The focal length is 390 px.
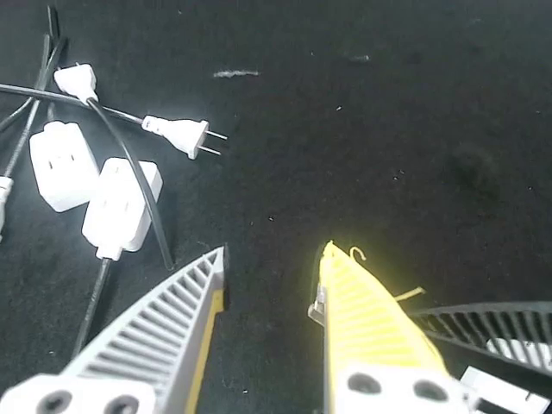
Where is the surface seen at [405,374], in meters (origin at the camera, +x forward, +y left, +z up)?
(0.072, -0.026, -0.032)

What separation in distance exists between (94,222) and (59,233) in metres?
0.030

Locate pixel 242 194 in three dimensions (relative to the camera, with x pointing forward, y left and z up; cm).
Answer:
(23.4, 1.4, 0.4)

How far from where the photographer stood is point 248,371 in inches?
7.43

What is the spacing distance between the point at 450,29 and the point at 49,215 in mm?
322

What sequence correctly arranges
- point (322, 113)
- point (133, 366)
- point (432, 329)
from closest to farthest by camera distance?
point (133, 366) < point (432, 329) < point (322, 113)

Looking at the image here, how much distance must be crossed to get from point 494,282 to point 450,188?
2.38 inches

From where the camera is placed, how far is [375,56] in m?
0.298

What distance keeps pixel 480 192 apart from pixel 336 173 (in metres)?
0.089

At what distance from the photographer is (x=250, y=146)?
9.91 inches

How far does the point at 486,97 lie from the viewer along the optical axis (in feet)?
0.926

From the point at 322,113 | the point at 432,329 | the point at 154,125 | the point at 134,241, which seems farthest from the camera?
the point at 322,113

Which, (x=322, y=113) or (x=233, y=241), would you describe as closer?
(x=233, y=241)

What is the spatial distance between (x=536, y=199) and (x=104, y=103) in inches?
11.10

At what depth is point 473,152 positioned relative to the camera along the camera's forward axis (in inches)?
10.16

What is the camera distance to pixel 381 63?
295mm

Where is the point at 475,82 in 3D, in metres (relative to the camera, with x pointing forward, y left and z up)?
(0.290, -0.154, 0.088)

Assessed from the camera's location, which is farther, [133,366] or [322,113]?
[322,113]

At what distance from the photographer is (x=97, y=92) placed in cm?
26.5

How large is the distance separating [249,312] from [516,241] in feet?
0.521

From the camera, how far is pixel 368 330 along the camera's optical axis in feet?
0.282

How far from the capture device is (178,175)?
238 mm

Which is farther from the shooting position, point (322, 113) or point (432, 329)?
point (322, 113)
